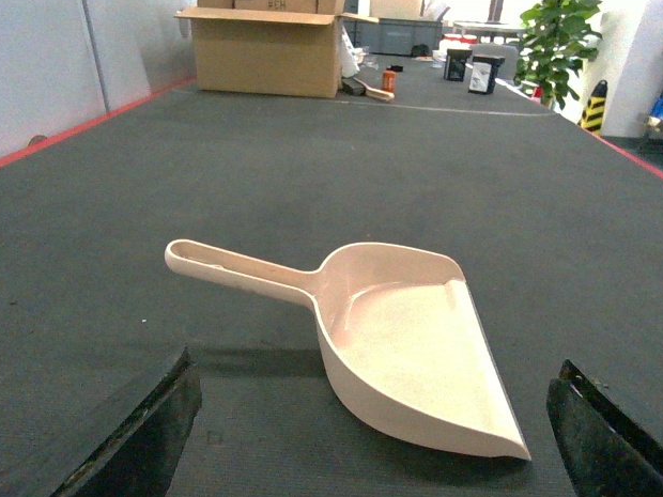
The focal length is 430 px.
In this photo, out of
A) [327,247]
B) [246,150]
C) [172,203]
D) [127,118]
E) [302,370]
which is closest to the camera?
[302,370]

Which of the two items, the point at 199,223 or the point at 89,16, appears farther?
the point at 89,16

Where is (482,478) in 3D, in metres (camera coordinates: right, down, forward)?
(0.101, 0.154, 0.282)

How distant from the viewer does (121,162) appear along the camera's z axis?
0.880 meters

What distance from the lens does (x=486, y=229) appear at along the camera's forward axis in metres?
0.626

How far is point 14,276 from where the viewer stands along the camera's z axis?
1.642ft

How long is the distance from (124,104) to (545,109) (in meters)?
1.281

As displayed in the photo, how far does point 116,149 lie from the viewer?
966 millimetres

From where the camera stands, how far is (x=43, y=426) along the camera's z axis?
313 millimetres

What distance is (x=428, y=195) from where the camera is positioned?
742 mm

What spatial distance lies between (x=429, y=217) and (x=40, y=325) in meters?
0.510

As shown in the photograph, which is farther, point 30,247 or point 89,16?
point 89,16

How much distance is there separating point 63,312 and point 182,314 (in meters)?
0.118

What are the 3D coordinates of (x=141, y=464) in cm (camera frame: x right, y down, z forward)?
(-3.4, 3.9, 7.8)

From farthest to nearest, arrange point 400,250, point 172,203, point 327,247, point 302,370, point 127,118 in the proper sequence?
point 127,118 → point 172,203 → point 327,247 → point 400,250 → point 302,370

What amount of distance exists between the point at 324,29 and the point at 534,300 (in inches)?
45.41

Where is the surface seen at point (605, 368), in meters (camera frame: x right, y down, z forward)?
(0.244, 0.107, 0.372)

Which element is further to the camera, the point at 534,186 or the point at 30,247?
the point at 534,186

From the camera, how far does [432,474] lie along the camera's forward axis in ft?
0.938

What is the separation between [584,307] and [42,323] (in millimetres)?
550

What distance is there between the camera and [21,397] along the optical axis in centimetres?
33.8

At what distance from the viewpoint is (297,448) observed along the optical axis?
306 millimetres

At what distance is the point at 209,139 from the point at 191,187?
1.119 feet
